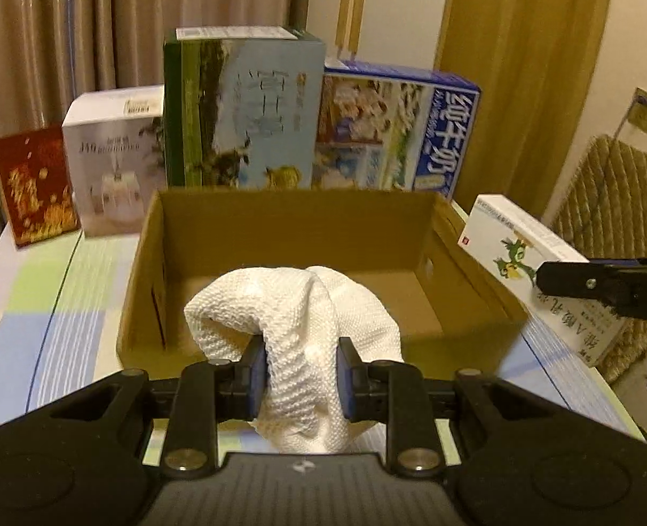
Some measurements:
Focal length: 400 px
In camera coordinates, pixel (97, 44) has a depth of 101.8 centimeters.
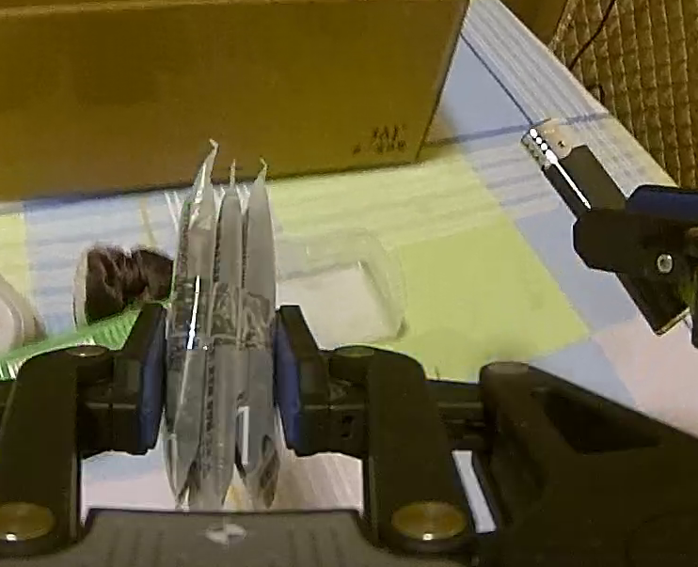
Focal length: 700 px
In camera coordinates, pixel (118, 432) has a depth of 10.1 centimeters.
